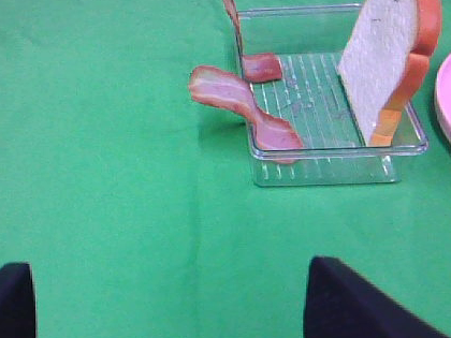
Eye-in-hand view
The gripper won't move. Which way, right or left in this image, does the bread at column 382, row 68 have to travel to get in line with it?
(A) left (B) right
(A)
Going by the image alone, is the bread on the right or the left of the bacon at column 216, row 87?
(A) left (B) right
(B)
